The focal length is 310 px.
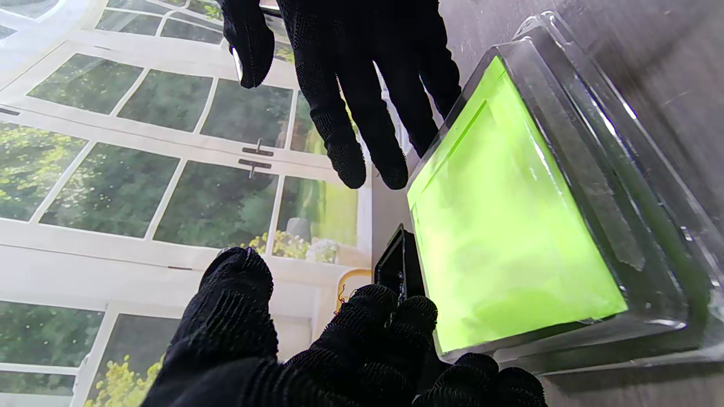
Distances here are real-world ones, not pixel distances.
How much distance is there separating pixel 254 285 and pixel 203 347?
22 mm

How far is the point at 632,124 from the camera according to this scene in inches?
4.24

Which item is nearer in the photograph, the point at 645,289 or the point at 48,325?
the point at 645,289

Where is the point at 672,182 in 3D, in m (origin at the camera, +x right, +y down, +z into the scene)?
(0.098, -0.010, 0.093)

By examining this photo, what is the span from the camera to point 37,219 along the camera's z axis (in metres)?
0.518

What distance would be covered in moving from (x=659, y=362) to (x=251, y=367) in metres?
0.125

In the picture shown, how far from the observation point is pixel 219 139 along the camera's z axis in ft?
2.340

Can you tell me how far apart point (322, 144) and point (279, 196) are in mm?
197

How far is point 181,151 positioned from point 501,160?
2.315 ft

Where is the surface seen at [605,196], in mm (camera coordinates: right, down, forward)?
(74, -6, 91)

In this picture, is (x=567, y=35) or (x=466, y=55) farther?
(x=466, y=55)

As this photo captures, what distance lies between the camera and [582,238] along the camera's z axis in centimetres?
8.9

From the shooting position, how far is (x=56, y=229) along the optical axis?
51.5cm

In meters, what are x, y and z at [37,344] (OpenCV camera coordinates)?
(-0.460, 0.186, 0.439)

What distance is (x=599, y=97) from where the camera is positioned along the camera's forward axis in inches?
4.28

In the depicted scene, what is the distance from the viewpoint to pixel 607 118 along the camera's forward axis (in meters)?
0.104

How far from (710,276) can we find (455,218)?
0.080 m

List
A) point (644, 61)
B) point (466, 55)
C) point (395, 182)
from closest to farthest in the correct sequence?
point (644, 61) → point (395, 182) → point (466, 55)

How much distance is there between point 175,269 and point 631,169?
59.1 centimetres

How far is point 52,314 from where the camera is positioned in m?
0.460

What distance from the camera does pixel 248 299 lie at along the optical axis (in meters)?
0.075

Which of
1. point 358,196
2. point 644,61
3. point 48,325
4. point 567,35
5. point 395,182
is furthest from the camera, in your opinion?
point 358,196

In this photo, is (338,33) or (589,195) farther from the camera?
(338,33)
